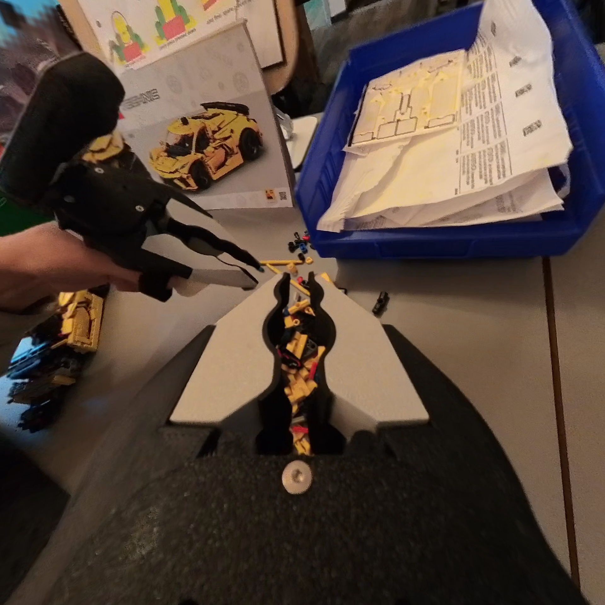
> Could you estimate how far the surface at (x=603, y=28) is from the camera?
Close to 1.228m.
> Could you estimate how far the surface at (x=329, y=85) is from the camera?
Close to 2.079m.
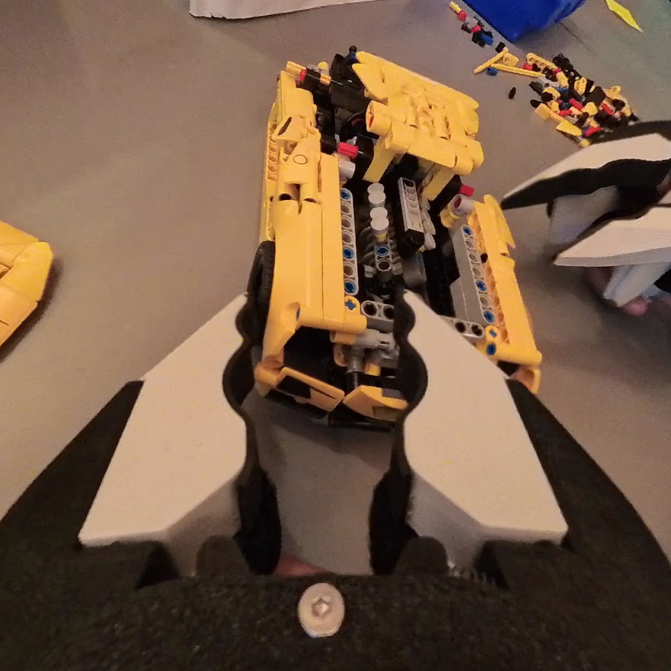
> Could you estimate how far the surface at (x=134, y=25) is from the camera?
Close to 0.234m.
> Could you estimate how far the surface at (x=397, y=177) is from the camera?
Close to 0.187m.
